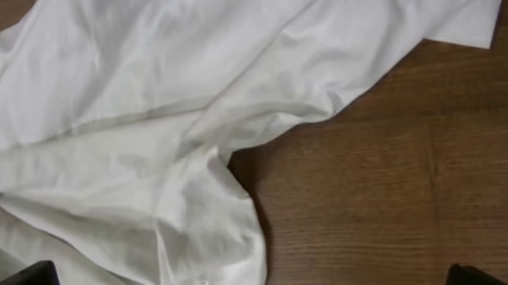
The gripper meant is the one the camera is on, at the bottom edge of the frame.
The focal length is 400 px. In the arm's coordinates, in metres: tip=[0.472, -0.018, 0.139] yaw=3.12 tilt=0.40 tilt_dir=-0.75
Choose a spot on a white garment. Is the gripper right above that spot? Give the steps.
White garment: pixel (216, 25)
Spot straight below the gripper: (340, 155)
Gap right in the picture: about -0.078 m
Gap up in the picture: about 0.076 m
Picture right, in the arm's axes = (cos(yaw), sin(yaw)) = (cos(3.12), sin(3.12)) = (-1.000, 0.022)
Picture up, in the arm's axes = (-sin(yaw), cos(yaw)) = (-0.022, -1.000)
Move = gap right * picture right + gap up * picture up = -0.078 * (-1.000, 0.022) + 0.076 * (-0.022, -1.000) = (0.076, -0.078) m
Goal = tip + move = (0.472, -0.018) + (0.076, -0.078) = (0.548, -0.096) m
Distance to move = sqrt(0.076^2 + (-0.078)^2) = 0.109 m
Lined up (within 0.02 m)? 0.109 >= 0.02, so no
